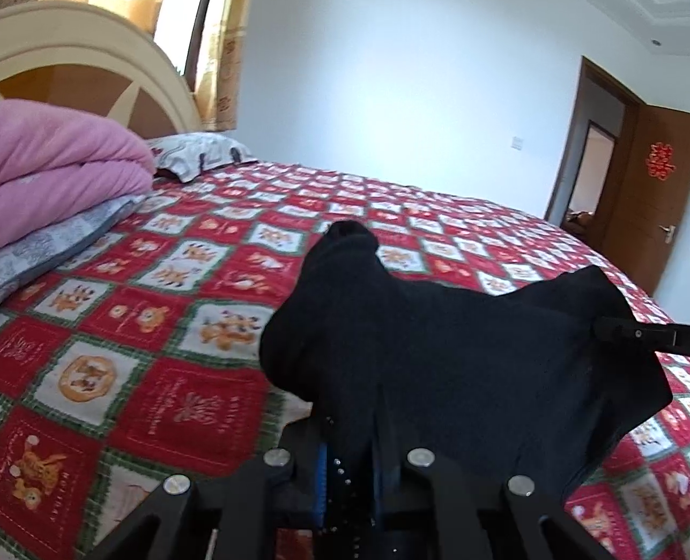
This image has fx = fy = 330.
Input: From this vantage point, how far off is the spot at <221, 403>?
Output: About 20.3 cm from the camera.
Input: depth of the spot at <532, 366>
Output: It's 14.1 cm away.
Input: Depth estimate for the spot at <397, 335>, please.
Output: Looks like 11.6 cm.
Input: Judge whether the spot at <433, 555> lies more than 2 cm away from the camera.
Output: yes
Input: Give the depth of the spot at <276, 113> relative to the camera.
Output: It's 205.8 cm away.
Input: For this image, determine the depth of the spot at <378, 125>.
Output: 211.3 cm or so.
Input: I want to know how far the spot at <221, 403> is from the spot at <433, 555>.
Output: About 19.3 cm apart.
